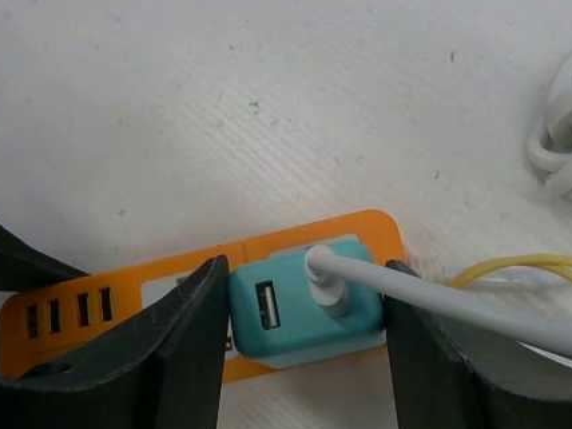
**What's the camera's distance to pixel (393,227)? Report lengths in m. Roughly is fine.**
0.18

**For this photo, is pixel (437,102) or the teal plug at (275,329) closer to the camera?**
teal plug at (275,329)

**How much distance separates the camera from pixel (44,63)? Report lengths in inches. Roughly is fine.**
11

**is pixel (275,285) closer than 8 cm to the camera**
No

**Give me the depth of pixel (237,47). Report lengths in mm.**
248

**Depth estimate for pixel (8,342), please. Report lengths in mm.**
206

